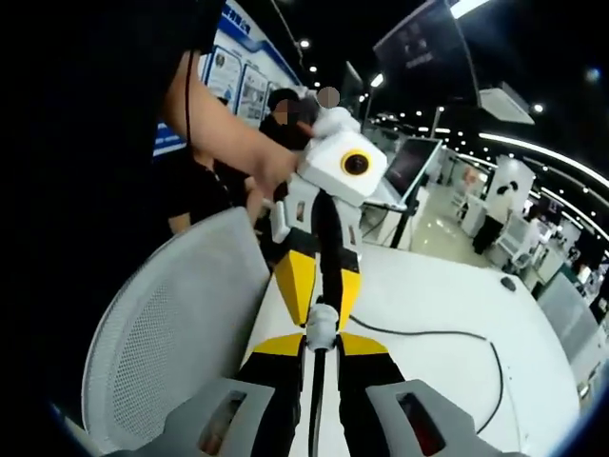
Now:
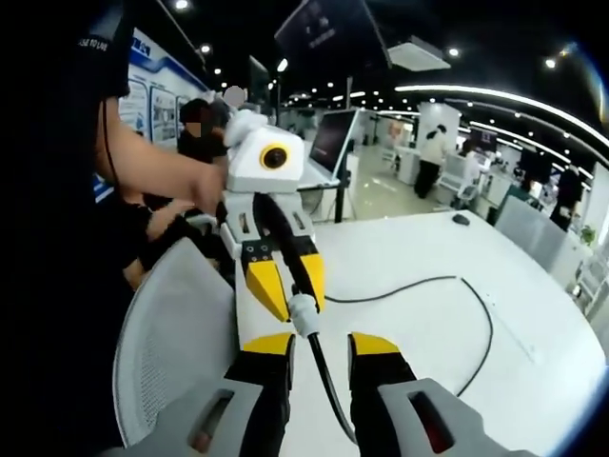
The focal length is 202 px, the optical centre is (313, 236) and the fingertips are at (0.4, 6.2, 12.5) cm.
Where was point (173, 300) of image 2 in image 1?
[206, 262]
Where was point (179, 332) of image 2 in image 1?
[198, 293]
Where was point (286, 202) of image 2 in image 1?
[346, 213]
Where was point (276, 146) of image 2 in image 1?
[359, 152]
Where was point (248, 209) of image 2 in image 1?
[309, 201]
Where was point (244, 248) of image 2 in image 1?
[290, 234]
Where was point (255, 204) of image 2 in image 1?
[317, 200]
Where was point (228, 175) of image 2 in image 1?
[303, 161]
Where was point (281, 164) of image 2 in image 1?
[358, 172]
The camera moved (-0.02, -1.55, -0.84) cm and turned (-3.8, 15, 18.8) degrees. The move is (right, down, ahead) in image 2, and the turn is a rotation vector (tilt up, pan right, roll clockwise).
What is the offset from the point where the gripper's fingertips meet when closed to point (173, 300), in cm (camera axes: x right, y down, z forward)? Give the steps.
Same point in image 1: (206, 262)
Lens distortion: too large to triangulate
Estimated depth ≈ 24.6 cm
Right of the camera ≈ -21.6 cm
Down from the camera ≈ 9.8 cm
Offset = (right, down, depth) − fingertips = (-21.6, 9.8, 24.6) − (0.4, 6.2, 12.5) = (-22.0, 3.6, 12.1) cm
Between the fingers? no
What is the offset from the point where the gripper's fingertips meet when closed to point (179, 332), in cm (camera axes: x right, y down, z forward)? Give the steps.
Same point in image 1: (198, 293)
Lens distortion: too large to triangulate
Estimated depth ≈ 22.8 cm
Right of the camera ≈ -20.0 cm
Down from the camera ≈ 14.3 cm
Offset = (right, down, depth) − fingertips = (-20.0, 14.3, 22.8) − (0.4, 6.2, 12.5) = (-20.4, 8.1, 10.3) cm
Between the fingers? no
